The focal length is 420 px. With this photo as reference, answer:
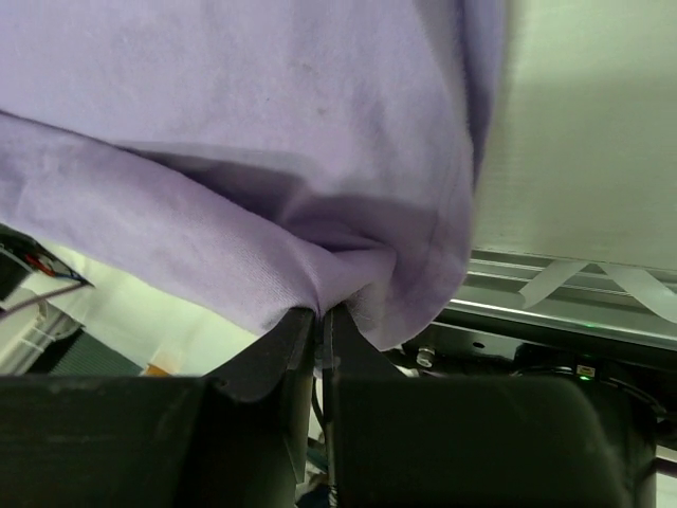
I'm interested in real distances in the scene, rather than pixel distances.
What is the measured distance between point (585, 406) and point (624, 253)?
0.138m

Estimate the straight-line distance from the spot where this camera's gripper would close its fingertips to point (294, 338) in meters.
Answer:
0.047

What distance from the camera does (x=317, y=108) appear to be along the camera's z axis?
0.140 m

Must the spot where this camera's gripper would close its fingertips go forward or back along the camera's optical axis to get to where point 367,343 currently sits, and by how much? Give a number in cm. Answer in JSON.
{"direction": "back", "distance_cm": 5.0}

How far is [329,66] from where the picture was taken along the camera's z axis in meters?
0.129

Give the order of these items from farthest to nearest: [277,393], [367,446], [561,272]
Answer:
[561,272] > [277,393] > [367,446]

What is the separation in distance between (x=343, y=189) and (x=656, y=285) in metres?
0.131

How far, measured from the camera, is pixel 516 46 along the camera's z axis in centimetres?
10.6

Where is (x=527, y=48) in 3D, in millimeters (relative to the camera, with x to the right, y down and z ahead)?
(48, -54, 105)

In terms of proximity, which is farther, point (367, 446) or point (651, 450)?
point (651, 450)

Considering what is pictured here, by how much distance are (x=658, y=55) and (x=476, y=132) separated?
4.5cm

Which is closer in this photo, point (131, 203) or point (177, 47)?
point (177, 47)

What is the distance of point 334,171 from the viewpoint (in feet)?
0.500

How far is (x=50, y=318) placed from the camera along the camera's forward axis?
78.0cm

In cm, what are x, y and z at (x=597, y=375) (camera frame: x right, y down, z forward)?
(10.8, 4.8, 17.2)

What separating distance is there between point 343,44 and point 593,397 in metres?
0.165

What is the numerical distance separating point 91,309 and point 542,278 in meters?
0.718

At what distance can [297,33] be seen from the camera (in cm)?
12.6

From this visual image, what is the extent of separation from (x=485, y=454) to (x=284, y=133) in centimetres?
14.0

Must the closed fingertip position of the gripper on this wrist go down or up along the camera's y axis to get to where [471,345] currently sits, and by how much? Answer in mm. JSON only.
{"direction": "down", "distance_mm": 32}

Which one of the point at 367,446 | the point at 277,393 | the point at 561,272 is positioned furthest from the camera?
the point at 561,272

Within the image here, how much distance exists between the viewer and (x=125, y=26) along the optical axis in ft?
0.492

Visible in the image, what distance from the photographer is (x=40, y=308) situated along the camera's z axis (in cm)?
75.0

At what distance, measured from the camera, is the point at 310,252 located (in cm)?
16.0

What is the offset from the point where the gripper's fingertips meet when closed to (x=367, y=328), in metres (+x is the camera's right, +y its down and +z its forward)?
(0.018, 0.011, 0.020)

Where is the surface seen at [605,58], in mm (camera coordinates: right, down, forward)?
(65, -49, 100)

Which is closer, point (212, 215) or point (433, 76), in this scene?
point (433, 76)
